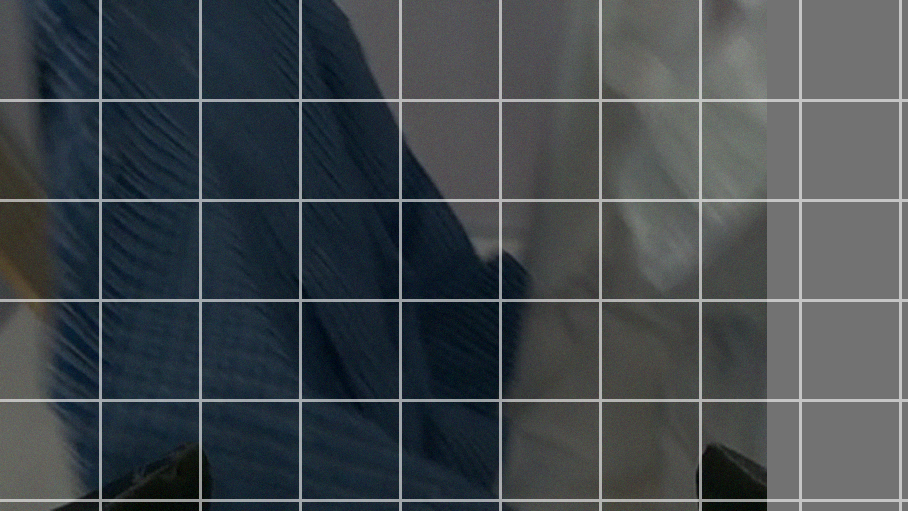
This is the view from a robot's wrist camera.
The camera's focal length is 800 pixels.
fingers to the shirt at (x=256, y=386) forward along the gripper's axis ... 5.5 cm
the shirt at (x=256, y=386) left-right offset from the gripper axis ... 5.5 cm to the left
